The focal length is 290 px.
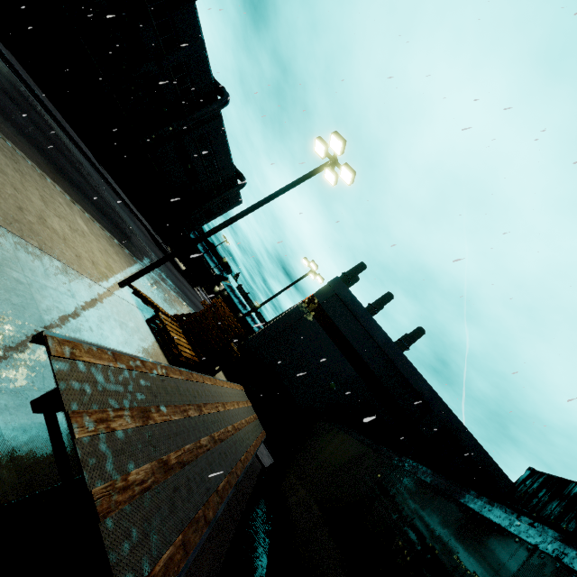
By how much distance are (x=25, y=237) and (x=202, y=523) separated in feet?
22.1

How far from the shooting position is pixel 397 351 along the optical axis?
66.3 feet

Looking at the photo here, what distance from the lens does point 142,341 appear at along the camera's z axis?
9016 millimetres

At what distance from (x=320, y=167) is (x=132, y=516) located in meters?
12.2

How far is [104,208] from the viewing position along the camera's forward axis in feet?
60.6

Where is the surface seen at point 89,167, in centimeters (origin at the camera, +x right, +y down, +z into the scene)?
(-1666, -1016, 2417)

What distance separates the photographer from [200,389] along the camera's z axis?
5707 mm

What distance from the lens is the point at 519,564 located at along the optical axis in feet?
6.78

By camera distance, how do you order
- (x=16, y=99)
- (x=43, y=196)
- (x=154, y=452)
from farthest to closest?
(x=16, y=99) > (x=43, y=196) > (x=154, y=452)

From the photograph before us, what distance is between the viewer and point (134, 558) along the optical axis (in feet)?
6.43

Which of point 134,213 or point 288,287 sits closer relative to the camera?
point 288,287

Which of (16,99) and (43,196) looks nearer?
(43,196)

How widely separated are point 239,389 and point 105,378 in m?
8.30

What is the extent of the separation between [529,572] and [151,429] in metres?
3.33

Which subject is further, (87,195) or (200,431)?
(87,195)

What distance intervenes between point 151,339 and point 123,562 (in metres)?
8.81

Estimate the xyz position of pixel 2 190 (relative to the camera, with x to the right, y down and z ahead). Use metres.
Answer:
(-6.51, -2.22, 6.56)

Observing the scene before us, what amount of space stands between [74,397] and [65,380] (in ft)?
0.49

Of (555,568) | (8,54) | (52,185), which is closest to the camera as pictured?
(555,568)

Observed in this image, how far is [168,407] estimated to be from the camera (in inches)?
147

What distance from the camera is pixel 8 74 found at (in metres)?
16.9

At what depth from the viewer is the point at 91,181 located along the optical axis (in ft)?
67.2

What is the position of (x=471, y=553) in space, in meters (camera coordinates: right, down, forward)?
(1.53, 2.21, 2.40)
